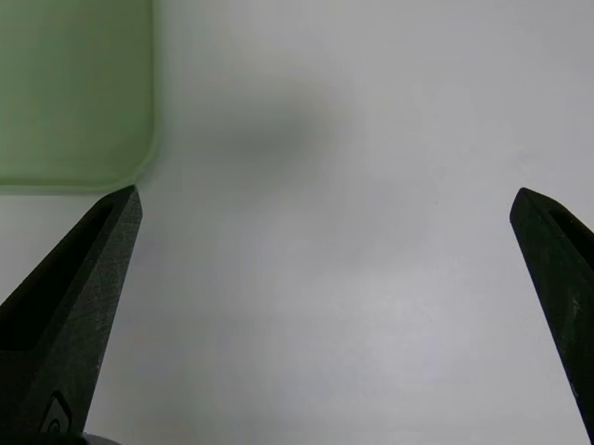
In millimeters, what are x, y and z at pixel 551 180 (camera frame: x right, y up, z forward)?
(141, 23, 273)

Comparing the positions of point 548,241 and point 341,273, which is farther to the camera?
point 341,273

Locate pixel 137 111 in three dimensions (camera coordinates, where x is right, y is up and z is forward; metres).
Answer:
(-0.087, 0.061, 0.263)

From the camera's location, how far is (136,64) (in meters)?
0.26

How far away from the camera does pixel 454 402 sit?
28.0cm

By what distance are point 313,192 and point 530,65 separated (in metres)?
0.14

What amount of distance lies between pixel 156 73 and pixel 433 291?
0.19m

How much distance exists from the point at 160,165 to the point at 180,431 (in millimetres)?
153

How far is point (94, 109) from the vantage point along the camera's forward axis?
262 mm

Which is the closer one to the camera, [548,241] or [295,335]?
[548,241]

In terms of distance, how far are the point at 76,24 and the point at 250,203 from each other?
0.13 meters

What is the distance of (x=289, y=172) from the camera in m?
0.27

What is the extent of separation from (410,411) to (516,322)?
79 millimetres

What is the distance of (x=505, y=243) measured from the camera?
275mm

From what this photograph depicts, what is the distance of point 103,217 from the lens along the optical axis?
10.1 cm

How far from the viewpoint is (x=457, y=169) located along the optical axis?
0.888 ft

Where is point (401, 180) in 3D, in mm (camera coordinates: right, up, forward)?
(57, 23, 270)

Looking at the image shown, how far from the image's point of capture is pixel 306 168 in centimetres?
26.8

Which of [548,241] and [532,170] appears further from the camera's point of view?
[532,170]

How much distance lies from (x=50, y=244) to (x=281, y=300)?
13.3 cm

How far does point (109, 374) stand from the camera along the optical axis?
27.4 centimetres
